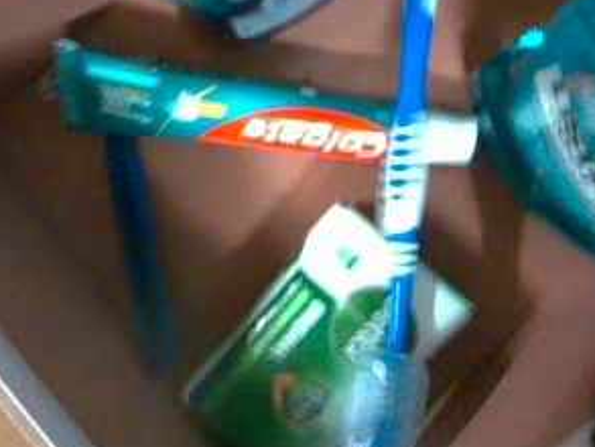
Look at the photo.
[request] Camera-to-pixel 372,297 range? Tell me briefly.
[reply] Roughly 21.6 centimeters.
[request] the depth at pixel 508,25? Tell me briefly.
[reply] It's 23.0 centimeters away.
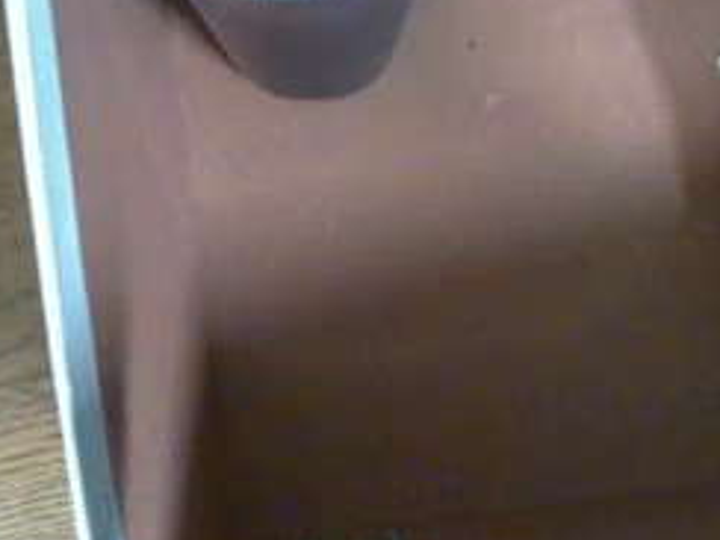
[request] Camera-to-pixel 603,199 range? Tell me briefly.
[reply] Roughly 20.0 centimeters.
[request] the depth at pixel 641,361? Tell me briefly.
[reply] It's 20.1 centimeters away.
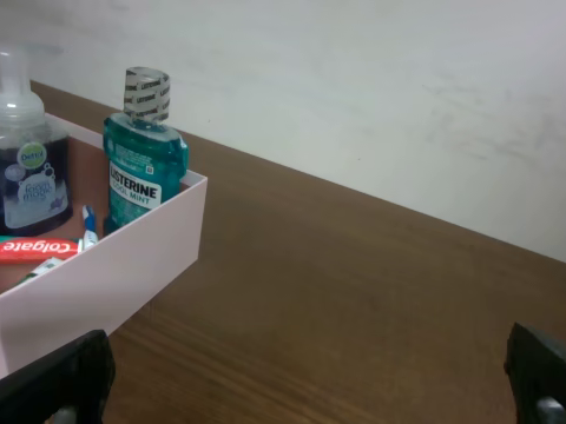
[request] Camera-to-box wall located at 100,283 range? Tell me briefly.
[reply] Roughly 25.7 centimeters.
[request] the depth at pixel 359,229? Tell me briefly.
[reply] It's 51.9 centimeters away.
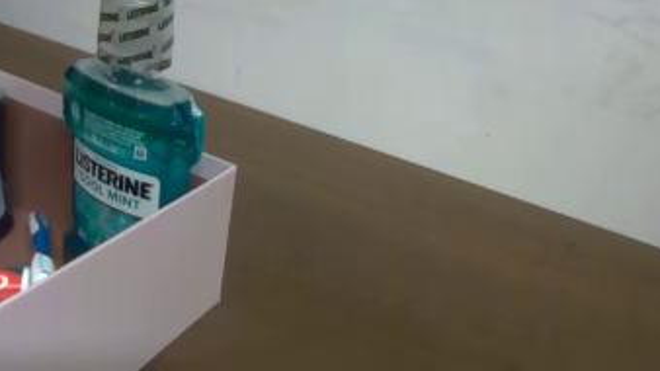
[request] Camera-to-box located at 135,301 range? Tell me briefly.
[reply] Roughly 30.3 centimeters.
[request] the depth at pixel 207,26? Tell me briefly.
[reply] It's 67.9 centimeters away.
